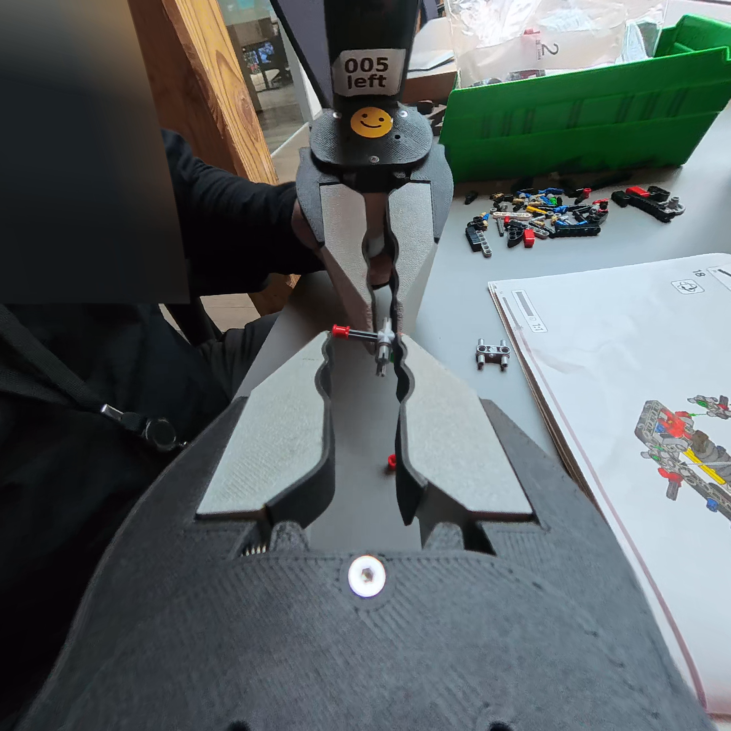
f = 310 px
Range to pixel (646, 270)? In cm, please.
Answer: Roughly 26.3 cm.
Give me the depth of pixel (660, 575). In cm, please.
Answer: It's 12.9 cm away.
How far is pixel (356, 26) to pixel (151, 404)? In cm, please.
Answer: That's roughly 29.7 cm.
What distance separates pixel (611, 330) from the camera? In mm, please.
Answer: That's 227 mm.
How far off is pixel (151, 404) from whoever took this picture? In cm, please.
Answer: 27.0 cm from the camera.
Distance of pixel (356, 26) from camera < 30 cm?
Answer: yep
